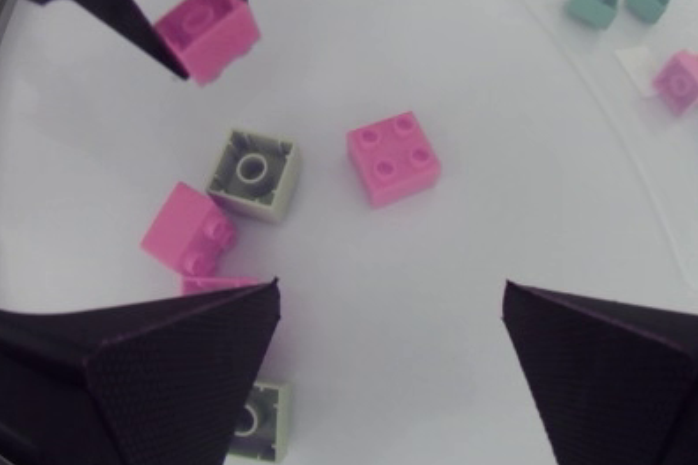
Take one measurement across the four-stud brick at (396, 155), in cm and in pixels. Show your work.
Actual span ≈ 3.4 cm
Opposite edges: (356, 173), (428, 142)
Span in the image = sqrt((428 - 356)^2 + (173 - 142)^2) = 78 px
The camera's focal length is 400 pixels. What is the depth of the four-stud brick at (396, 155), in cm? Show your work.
Distance = focal length * actual span / span in the image = 400 * 3.4 / 78 = 17.4 cm
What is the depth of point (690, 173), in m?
0.20
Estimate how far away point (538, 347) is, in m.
0.08
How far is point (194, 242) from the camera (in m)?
0.14
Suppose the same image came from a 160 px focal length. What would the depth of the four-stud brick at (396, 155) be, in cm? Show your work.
Distance = focal length * actual span / span in the image = 160 * 3.4 / 78 = 7.0 cm
